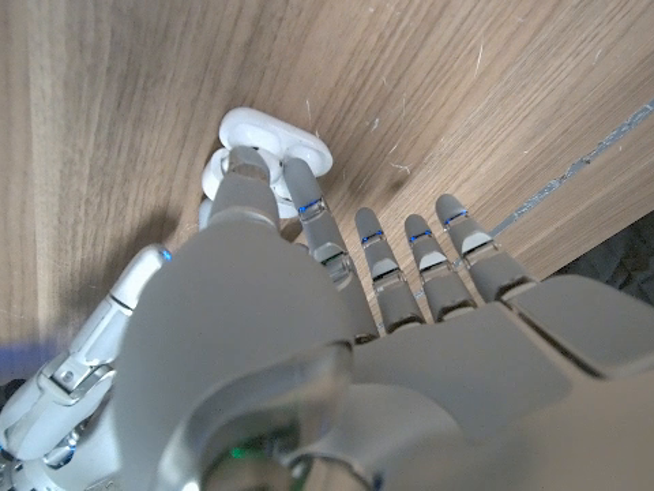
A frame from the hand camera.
### Give the 3D distance separating pixel x=145, y=198 and the case at x=270, y=134. Measure in cm. Just the number.
8.5

### Between pixel x=620, y=227 and the case at x=270, y=134, which is further from where the shot was taken?
pixel x=620, y=227

### pixel x=145, y=198 vs pixel x=106, y=112, which is further away
pixel x=145, y=198

### Compared with pixel x=454, y=120, is pixel x=18, y=180 farther from the camera? Return a boolean.
False

### Tell me how far into the scene pixel x=195, y=194 sits, measured from the camera. Measure in cm. Just the number.
18.3

### What depth would a depth sensor at the camera report for pixel x=60, y=392, in cm? Just the number.
15.3

